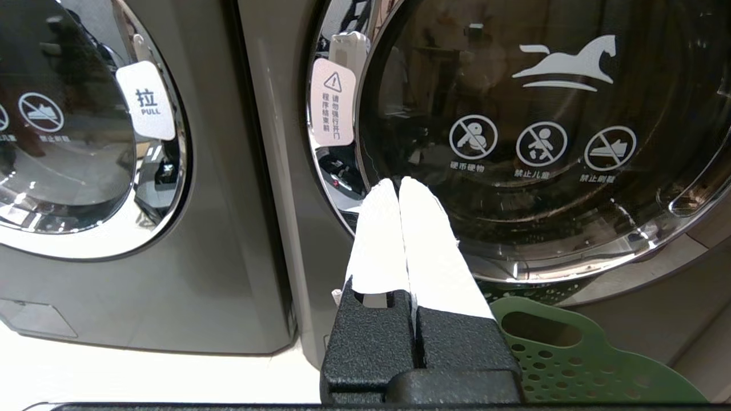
Query: Which lies at a shorter distance from the camera: the green perforated laundry basket seen at <571, 366> or the spot at pixel <31, 278>?
Result: green perforated laundry basket seen at <571, 366>
Query: Which lies at a shorter distance from the camera: the spot at pixel <437, 115> or the spot at pixel <153, 375>?
Result: spot at pixel <437, 115>
Query: Which lies at a shorter distance from the camera: the spot at pixel <702, 212> or the spot at pixel <344, 21>?
Result: spot at pixel <344, 21>
Query: How far is the spot at pixel <487, 96> from me, looking through this camera? Report lengths in inches.
Result: 15.5
Query: Find the depth of the spot at pixel <505, 103>. Report lengths in inches.
Result: 15.5
